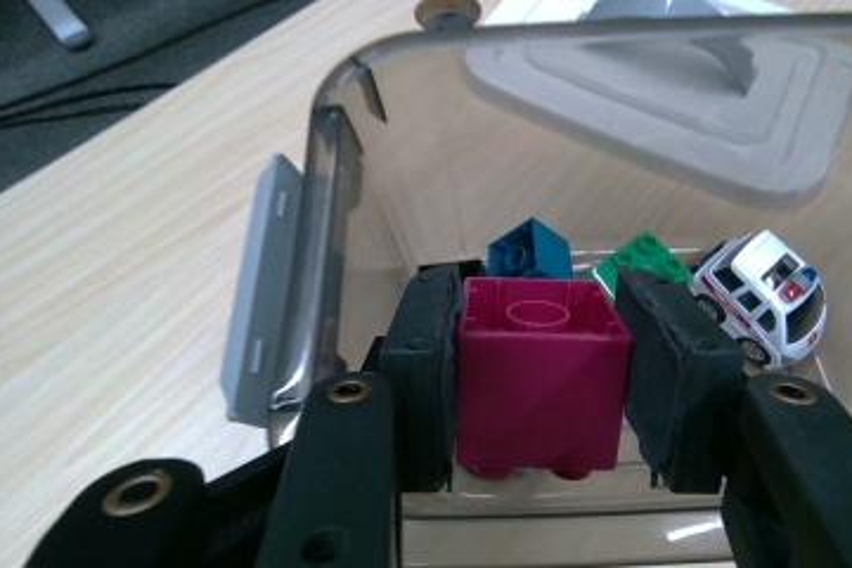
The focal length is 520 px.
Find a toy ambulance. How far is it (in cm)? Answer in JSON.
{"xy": [760, 292], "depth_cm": 22.8}
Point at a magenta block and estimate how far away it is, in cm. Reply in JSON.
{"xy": [538, 379], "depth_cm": 9.0}
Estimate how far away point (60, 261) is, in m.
0.286
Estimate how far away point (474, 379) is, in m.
0.090
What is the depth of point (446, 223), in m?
0.278
